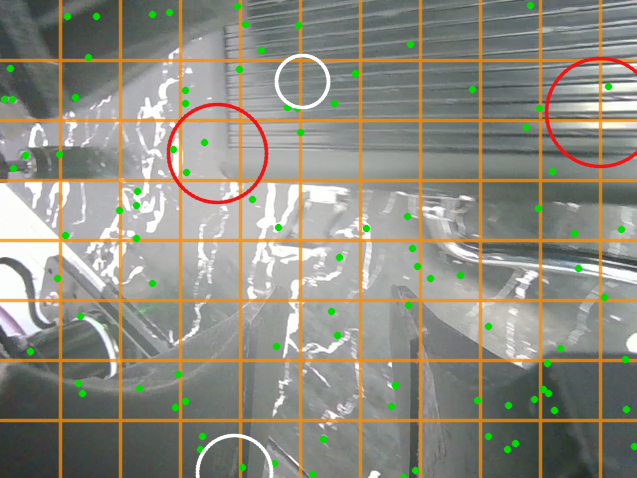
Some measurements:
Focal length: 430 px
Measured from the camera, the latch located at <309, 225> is 25.8 cm away.
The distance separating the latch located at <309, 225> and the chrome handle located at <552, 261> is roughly 13.4 cm.
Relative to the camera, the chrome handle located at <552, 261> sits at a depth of 18.1 cm.
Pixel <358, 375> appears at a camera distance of 25.6 cm.
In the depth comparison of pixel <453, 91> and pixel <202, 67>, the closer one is pixel <453, 91>.
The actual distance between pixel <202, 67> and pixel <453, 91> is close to 19.5 cm.
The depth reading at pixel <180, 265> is 32.7 cm.
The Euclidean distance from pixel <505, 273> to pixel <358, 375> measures 10.8 cm.
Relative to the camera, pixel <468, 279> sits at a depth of 20.9 cm.
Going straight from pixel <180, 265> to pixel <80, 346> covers 10.8 cm.
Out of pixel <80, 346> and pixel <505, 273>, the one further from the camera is pixel <80, 346>.
